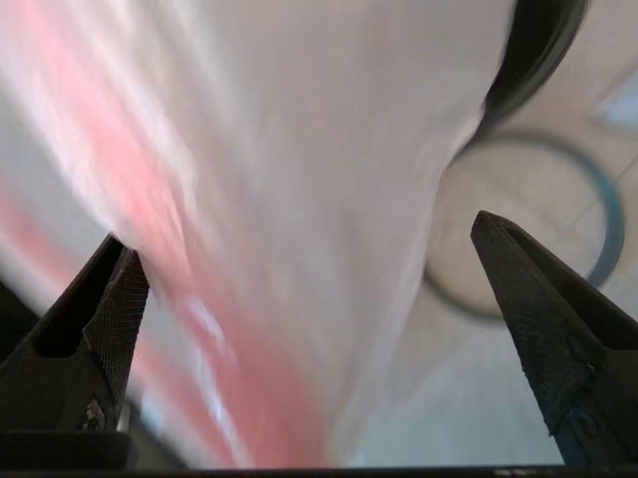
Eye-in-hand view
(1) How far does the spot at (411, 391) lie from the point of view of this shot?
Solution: 26.3 inches.
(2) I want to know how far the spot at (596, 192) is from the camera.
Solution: 21.8 inches.
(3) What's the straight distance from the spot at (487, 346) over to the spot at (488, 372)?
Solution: 1.5 inches.
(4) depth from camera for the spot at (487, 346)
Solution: 24.6 inches.
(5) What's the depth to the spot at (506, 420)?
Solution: 25.0 inches.
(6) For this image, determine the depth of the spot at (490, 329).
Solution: 24.4 inches.
